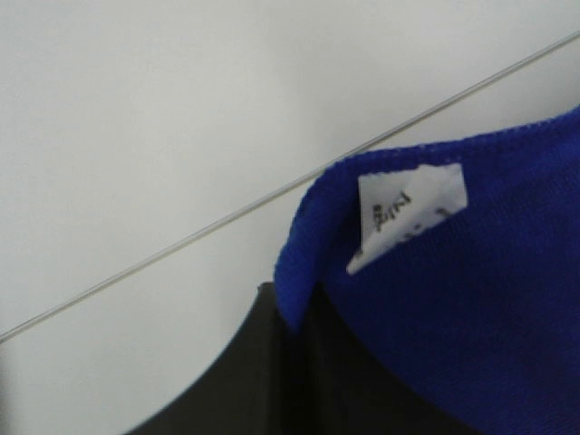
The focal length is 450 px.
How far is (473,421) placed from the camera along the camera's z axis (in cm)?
15.2

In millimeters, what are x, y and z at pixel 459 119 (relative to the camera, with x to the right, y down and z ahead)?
(88, -40, 231)

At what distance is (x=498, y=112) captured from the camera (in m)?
0.23

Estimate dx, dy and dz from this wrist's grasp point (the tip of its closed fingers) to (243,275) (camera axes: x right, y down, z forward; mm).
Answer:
(-24, 9, 114)

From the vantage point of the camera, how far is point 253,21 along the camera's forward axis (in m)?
0.28

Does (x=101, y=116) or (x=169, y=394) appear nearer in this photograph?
(x=169, y=394)

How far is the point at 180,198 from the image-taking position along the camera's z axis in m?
0.26

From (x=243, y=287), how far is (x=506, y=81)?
0.17m

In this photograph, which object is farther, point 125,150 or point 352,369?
point 125,150

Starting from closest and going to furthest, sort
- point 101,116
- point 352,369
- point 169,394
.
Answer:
point 352,369, point 169,394, point 101,116

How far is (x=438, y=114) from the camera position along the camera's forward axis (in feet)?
0.77

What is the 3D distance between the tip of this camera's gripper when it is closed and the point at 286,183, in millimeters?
129

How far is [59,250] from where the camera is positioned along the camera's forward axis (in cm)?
27.1

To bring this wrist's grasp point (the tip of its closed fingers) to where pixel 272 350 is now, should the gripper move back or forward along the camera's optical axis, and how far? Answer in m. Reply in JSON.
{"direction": "back", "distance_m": 0.037}

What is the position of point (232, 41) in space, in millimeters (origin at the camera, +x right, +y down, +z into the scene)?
(-35, -99, 283)

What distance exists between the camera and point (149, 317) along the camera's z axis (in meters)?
0.24

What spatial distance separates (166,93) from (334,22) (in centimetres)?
11.3

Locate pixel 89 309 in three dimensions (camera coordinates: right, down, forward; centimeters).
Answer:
(-11.2, 6.3, 25.4)

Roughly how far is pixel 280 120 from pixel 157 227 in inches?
3.70

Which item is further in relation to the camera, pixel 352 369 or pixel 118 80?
pixel 118 80

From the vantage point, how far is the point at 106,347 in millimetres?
244

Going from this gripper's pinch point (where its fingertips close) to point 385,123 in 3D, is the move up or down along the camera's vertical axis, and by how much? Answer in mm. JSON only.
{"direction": "up", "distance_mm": 72}

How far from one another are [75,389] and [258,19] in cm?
23.8

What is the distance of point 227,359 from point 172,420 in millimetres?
20

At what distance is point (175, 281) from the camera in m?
0.24

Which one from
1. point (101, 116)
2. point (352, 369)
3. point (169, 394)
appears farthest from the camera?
point (101, 116)

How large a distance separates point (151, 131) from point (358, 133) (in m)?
0.13
